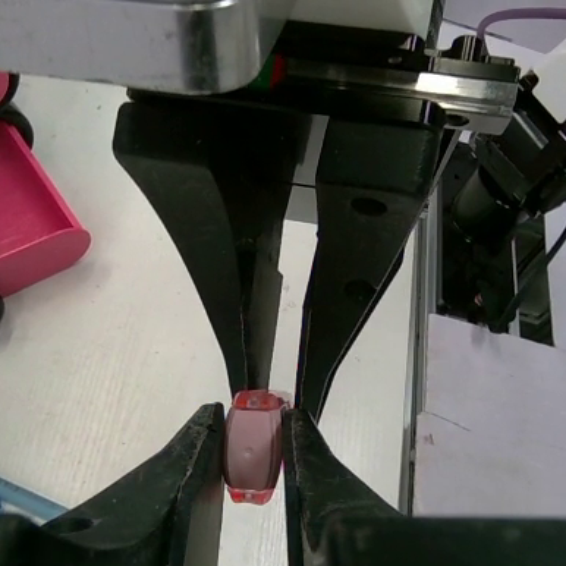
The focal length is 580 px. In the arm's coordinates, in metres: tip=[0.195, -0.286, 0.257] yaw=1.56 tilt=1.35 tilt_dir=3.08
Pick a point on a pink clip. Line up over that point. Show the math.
Pink clip: pixel (252, 424)
Spot straight below the gripper: (188, 552)
Offset right in the image ≈ -0.004 m
Offset up in the image ≈ -0.007 m, ignoring height (the point only appears above the landing spot because of the viewpoint)
Image right, in the arm's axes = (cos(yaw), sin(yaw)) = (cos(1.56), sin(1.56)) = (0.011, 1.000)
Image up, in the arm's axes = (-sin(yaw), cos(yaw)) = (-1.000, 0.011)
Move = offset right × image right + offset up × image up = -0.004 × (0.011, 1.000) + (-0.007) × (-1.000, 0.011) = (0.007, -0.004) m
New position = tip + move = (0.195, -0.286) + (0.007, -0.004) = (0.202, -0.290) m
Distance to move = √(0.007² + (-0.004)²) = 0.008 m
Lined up before moving (within 0.02 m)? 0.008 < 0.02, so yes
